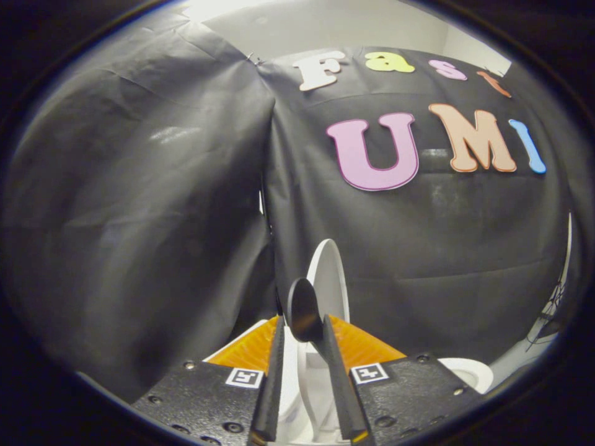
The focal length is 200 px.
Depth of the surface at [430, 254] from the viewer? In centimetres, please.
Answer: 46.3 centimetres.
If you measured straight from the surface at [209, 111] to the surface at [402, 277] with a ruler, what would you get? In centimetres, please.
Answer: 79.3 centimetres.
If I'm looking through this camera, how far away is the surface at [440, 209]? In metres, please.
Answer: 0.469 metres.
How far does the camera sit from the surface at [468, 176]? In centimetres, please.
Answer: 43.7 centimetres.
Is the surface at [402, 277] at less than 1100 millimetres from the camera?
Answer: Yes.
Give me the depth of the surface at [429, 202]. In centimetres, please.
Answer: 48.4 centimetres.
